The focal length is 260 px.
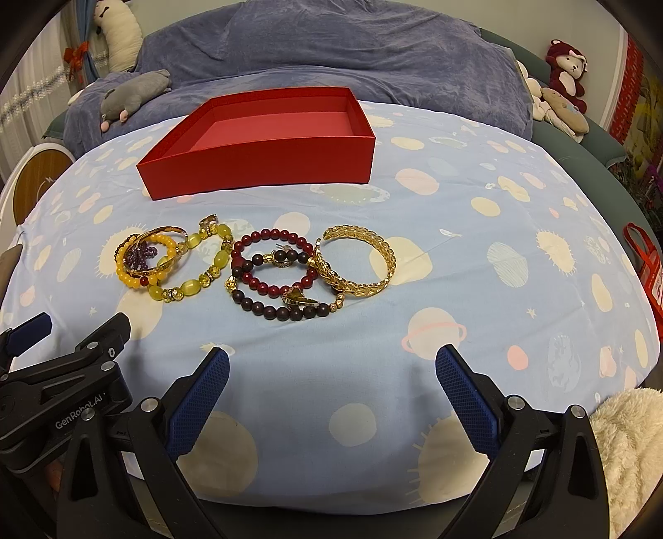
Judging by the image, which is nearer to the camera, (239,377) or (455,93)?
(239,377)

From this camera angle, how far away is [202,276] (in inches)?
6.46

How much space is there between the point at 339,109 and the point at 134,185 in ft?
1.12

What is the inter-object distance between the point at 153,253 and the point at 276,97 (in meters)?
0.33

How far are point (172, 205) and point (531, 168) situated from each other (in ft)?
1.78

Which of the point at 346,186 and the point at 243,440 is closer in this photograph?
the point at 243,440

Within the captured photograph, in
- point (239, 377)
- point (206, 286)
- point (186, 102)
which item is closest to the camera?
point (239, 377)

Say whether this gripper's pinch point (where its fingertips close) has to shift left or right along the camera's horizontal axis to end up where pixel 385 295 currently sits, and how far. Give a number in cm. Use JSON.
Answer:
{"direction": "right", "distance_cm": 3.4}

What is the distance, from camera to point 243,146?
7.66 inches

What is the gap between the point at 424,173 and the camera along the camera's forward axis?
0.26 meters

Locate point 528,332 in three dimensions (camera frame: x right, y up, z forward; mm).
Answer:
(145, -39, 147)

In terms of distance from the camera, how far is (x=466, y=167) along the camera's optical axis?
0.929 feet

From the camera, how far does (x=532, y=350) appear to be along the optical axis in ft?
0.46

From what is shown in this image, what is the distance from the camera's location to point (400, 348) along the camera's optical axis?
0.471ft

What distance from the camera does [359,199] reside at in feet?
0.74

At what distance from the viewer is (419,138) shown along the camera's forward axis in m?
0.33

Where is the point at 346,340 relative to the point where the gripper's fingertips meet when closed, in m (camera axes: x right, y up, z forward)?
(0.007, 0.001, 0.017)

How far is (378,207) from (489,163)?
0.24 metres

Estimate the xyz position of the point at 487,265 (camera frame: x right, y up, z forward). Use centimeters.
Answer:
(12.6, 1.2, 18.3)

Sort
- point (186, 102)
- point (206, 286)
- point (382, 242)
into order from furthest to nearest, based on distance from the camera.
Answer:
point (186, 102)
point (382, 242)
point (206, 286)

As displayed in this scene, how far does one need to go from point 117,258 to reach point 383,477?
0.25m

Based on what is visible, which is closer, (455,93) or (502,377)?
(502,377)

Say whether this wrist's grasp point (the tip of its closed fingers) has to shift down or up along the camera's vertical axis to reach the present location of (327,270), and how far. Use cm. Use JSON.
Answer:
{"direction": "up", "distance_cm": 4.2}

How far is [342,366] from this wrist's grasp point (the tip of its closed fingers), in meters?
0.01

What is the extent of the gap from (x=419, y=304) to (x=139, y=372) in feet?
0.63

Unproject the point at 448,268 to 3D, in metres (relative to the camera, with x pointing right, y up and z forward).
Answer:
(0.087, 0.008, 0.180)

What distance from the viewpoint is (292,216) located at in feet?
0.68
